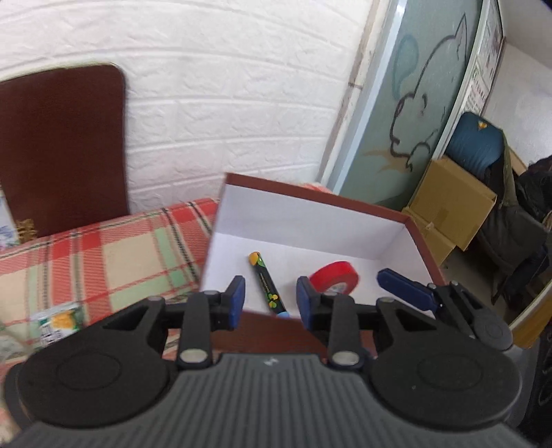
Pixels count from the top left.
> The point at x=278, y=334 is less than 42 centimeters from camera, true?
Yes.
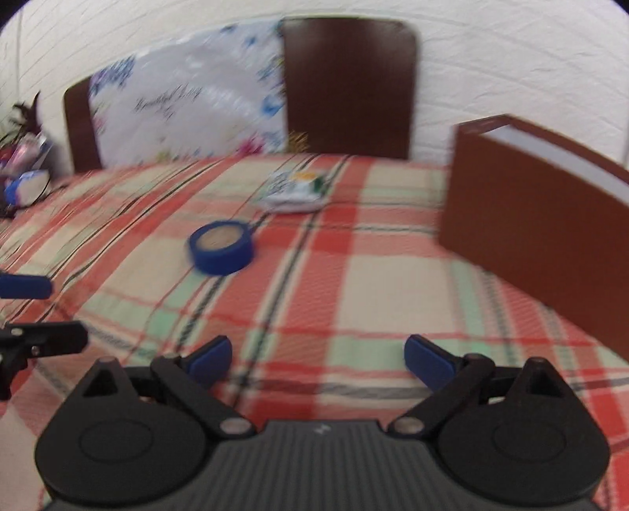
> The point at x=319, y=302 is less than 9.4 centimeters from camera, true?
No.
